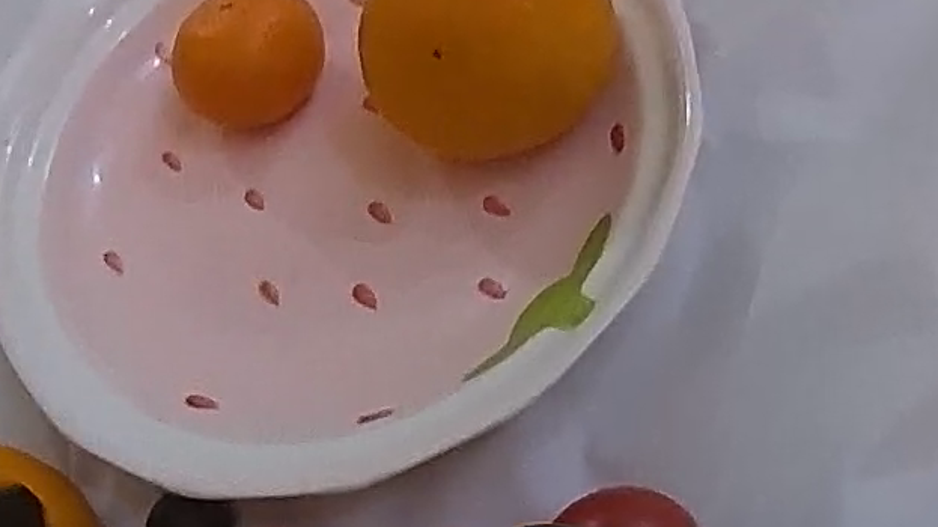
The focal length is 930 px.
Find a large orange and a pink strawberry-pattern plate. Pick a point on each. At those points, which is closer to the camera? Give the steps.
Large orange: pixel (493, 35), depth ≈ 20.4 cm
Pink strawberry-pattern plate: pixel (307, 307), depth ≈ 23.7 cm
Compare the depths: 20.4 < 23.7
Closer: large orange
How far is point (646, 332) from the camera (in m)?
0.211
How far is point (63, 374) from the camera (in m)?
0.214
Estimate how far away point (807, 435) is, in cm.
19.2
